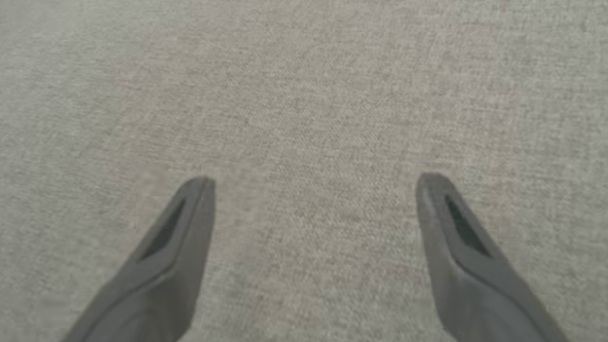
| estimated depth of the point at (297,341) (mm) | 110 |
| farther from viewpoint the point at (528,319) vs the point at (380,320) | point at (380,320) |
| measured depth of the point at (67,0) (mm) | 289 |
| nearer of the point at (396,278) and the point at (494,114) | point at (396,278) |
